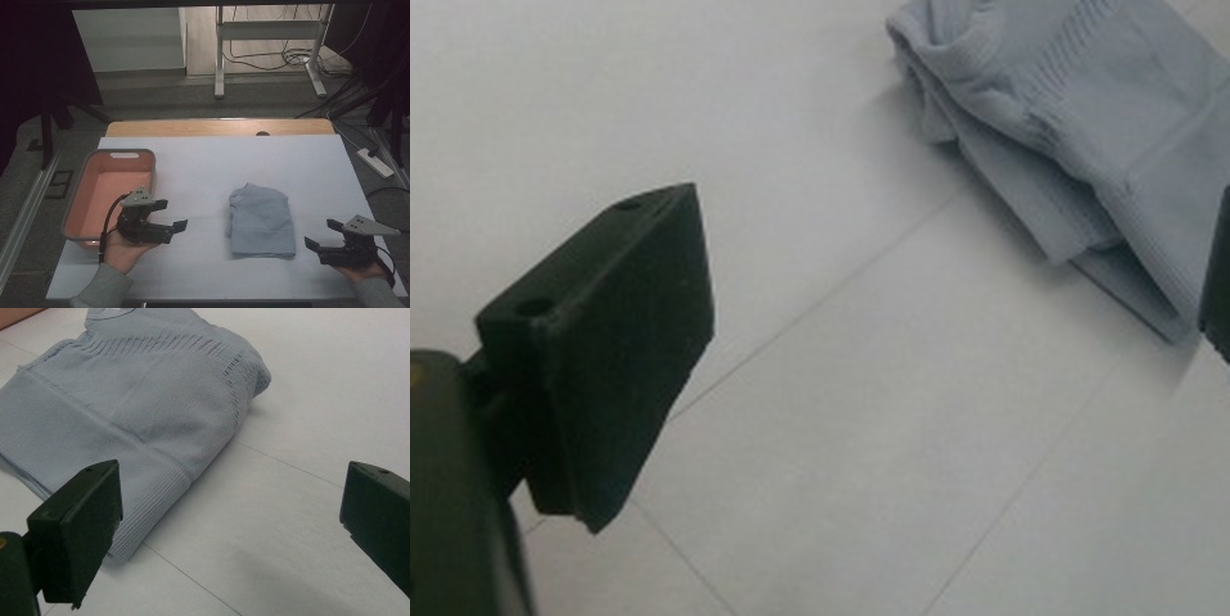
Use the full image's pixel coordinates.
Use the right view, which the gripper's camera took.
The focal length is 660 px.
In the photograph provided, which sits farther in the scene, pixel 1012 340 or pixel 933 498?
pixel 1012 340

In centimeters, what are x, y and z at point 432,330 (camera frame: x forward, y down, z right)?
(21.3, 0.6, -11.3)

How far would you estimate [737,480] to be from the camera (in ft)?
0.650

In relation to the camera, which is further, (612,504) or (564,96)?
(564,96)

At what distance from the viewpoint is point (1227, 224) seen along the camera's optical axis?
0.087 meters

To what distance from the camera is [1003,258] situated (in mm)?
254

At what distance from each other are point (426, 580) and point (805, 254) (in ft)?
0.650

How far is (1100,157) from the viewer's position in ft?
0.724

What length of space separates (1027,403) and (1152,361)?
0.057 meters

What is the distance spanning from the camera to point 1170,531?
0.202m

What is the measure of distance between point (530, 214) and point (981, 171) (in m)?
0.164

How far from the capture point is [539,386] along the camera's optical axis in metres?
0.074

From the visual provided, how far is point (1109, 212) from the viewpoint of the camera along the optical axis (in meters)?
0.223

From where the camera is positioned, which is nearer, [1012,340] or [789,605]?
[789,605]

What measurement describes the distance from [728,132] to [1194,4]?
302 mm

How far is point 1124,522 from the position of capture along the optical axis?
0.202m

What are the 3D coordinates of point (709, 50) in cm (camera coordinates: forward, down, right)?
(30.0, -11.5, -4.8)

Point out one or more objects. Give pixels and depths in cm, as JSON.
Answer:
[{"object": "sweater", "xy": [1097, 105], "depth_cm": 24.8}]
